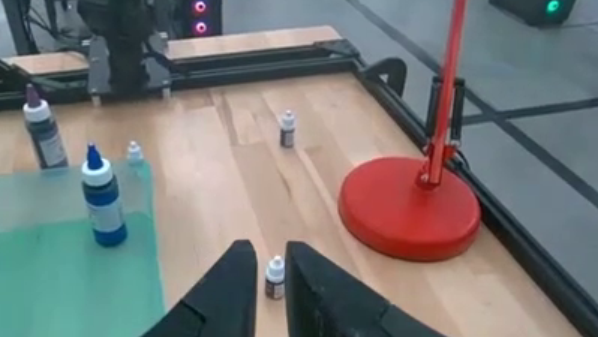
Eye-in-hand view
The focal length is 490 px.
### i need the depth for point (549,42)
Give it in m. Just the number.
3.477

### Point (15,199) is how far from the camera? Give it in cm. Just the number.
47.6

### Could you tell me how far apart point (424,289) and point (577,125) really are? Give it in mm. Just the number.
2533

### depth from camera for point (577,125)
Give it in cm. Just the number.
266.3

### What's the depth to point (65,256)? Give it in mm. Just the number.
466

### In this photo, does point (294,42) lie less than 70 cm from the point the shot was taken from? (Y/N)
N

